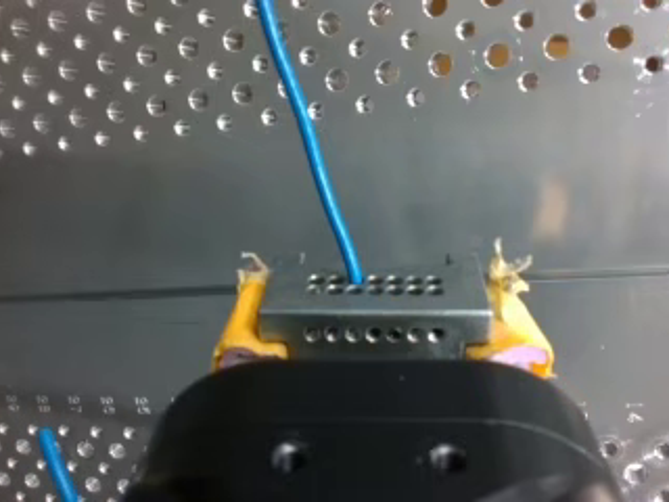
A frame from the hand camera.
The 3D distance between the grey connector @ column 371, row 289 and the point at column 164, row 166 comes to 186 mm.
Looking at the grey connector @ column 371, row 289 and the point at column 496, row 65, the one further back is the point at column 496, row 65.
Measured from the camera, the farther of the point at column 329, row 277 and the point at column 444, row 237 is the point at column 444, row 237.
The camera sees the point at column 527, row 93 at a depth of 223 mm.
